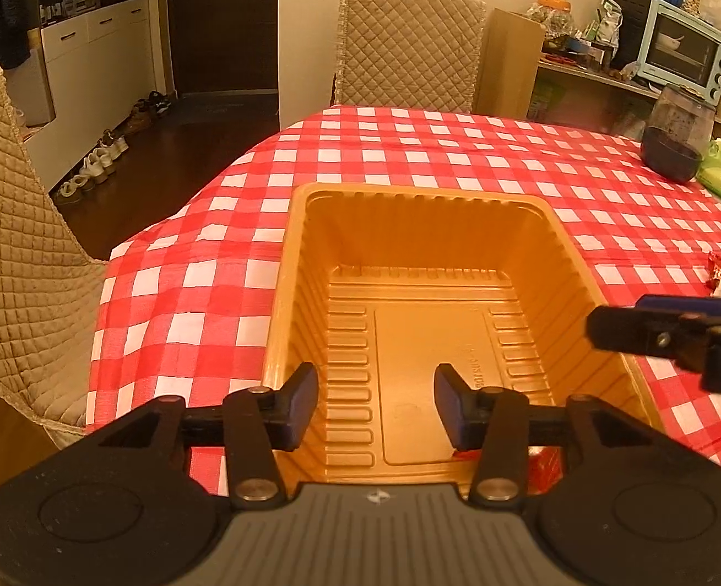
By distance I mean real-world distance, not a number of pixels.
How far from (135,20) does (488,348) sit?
117.85 inches

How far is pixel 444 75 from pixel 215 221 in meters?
1.001

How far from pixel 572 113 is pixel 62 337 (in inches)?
69.57

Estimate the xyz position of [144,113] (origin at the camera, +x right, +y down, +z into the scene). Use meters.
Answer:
(-1.471, -1.181, 2.300)

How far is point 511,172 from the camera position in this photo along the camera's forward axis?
0.491 m

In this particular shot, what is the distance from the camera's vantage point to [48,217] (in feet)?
2.152

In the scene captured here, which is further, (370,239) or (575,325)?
(370,239)

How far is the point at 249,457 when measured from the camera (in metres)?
0.072

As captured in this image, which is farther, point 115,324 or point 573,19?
point 573,19

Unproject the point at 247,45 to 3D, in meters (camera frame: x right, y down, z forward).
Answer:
(-0.844, -1.771, 2.505)

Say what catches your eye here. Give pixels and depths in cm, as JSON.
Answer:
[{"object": "golden plastic tray", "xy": [565, 254], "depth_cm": 27.9}, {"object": "red-and-white checked tablecloth", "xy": [444, 144], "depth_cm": 53.7}, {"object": "dark jar", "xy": [675, 139], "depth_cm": 50.6}, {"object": "toaster oven", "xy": [683, 50], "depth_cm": 89.1}]

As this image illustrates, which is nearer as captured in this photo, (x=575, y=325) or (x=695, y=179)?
(x=575, y=325)

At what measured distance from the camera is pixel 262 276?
328 millimetres

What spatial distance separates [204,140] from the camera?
218.9 centimetres

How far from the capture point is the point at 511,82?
3.516 ft

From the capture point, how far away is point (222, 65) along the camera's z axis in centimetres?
262.2

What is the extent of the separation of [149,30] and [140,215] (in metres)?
1.708

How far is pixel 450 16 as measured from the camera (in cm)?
97.6
